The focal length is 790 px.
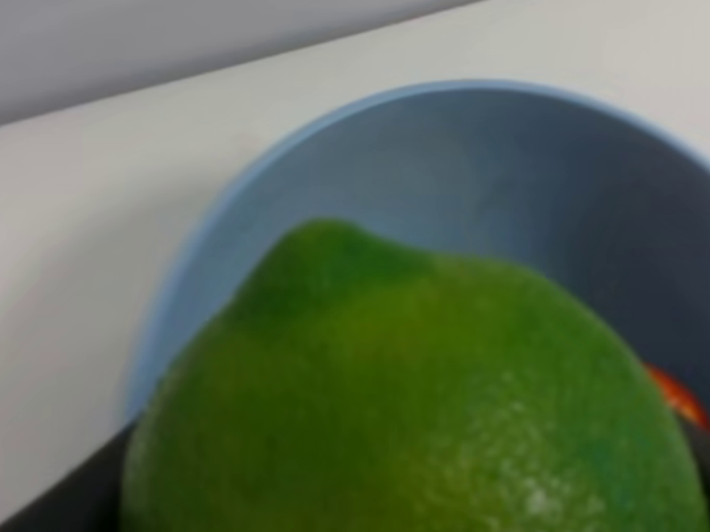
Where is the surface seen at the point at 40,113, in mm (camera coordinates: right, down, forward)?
(-128, -62, 332)

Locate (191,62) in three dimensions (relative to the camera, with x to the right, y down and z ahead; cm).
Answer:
(-7.0, -8.7, 34.6)

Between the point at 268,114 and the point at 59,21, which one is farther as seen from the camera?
the point at 268,114

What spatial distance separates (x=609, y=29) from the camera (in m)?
0.377

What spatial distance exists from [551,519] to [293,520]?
0.022 metres

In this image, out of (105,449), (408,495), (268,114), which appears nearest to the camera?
(408,495)

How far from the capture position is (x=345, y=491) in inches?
2.73

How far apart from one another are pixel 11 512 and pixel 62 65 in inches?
6.57

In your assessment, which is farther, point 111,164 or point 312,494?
point 111,164

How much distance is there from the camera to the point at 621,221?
0.258 m

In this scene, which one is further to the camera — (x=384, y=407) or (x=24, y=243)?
(x=24, y=243)

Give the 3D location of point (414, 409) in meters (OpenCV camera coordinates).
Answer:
(0.005, 0.013, 0.072)

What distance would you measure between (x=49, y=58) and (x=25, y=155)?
0.039m

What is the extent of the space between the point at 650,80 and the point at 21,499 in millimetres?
309

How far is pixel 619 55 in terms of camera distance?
371 millimetres

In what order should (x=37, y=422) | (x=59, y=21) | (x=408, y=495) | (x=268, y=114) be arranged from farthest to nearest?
(x=268, y=114), (x=59, y=21), (x=37, y=422), (x=408, y=495)

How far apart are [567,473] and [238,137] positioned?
27.0 centimetres

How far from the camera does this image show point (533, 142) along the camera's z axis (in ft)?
0.822

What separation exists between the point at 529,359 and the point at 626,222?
19.4 cm

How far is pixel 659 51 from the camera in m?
0.375

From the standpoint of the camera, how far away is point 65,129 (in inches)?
12.29

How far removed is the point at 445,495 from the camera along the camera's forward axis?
0.223 ft

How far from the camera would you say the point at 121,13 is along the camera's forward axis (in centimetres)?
30.5
